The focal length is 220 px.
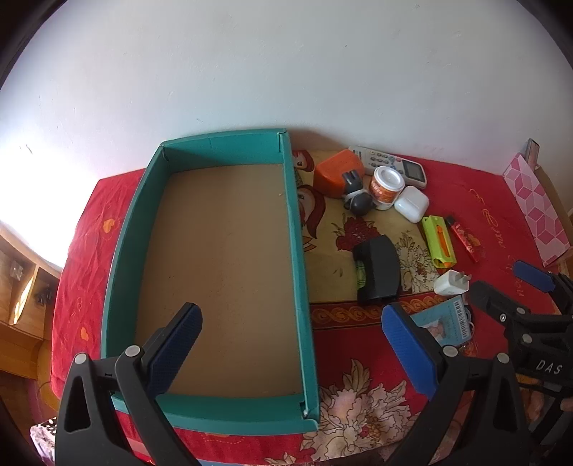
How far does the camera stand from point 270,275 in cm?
22.6

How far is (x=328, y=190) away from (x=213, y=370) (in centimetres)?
24.1

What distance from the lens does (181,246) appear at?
0.238 metres

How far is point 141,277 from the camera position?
213 millimetres

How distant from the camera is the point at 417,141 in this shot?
1.019ft

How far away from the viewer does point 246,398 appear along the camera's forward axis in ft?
0.531

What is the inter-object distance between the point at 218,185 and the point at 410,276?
10.69 inches

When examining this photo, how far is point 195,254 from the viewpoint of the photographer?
234mm

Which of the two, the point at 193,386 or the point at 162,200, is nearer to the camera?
the point at 193,386

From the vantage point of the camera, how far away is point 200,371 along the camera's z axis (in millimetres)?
173

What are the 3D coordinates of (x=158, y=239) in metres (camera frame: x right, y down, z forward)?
(-0.160, 0.001, 0.241)

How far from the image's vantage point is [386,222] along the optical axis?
264 mm

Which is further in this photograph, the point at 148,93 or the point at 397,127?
the point at 397,127

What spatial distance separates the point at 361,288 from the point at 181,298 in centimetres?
18.8

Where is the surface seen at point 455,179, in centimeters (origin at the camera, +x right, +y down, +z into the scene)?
(32.7, -11.6, 32.1)

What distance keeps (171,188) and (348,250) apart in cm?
25.7
